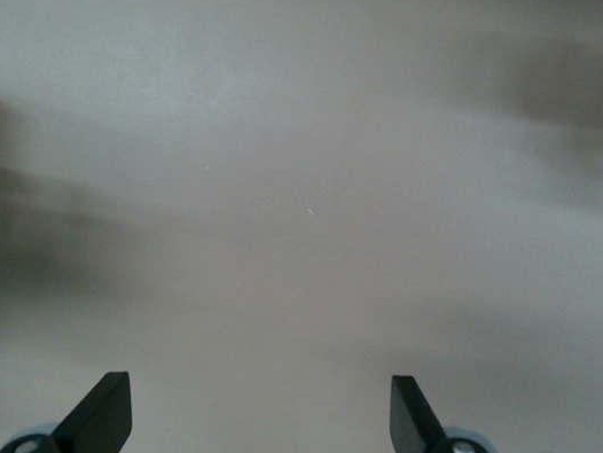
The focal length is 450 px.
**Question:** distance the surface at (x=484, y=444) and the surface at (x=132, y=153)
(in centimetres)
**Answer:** 63.2 centimetres

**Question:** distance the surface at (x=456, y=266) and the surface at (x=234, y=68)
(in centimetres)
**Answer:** 39.2 centimetres

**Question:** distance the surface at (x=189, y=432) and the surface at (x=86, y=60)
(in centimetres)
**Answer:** 54.6 centimetres

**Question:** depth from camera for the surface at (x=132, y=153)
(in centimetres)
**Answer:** 60.1 centimetres

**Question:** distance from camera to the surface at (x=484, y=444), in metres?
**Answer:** 0.618 metres

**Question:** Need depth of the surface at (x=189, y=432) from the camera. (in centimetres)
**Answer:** 64.8 centimetres

